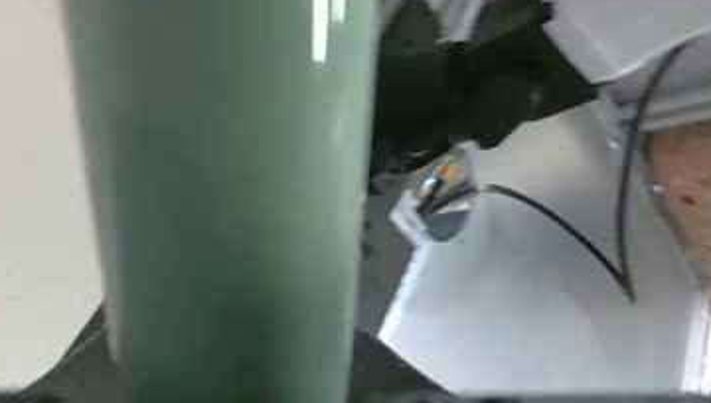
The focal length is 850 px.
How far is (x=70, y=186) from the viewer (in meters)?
0.38

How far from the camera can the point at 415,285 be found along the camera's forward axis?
0.57 meters

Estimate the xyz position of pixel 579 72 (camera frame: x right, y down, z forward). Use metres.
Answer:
(0.116, -0.069, 0.459)

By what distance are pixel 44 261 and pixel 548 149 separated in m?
0.49

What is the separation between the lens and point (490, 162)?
26.43 inches

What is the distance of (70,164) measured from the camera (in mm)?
383

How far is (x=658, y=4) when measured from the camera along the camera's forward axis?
1.386ft

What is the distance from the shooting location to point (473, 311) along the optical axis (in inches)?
24.36

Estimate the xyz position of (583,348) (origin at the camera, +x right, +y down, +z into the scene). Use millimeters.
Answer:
(184, 119, 737)

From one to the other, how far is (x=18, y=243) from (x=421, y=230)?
29.3cm

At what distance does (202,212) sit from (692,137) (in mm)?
890

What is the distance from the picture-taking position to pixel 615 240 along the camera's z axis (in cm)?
82.3

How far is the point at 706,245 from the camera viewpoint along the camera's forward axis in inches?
36.79

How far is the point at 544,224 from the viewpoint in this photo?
722 mm

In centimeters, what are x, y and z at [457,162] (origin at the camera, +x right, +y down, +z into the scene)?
(7.1, -2.9, 62.7)
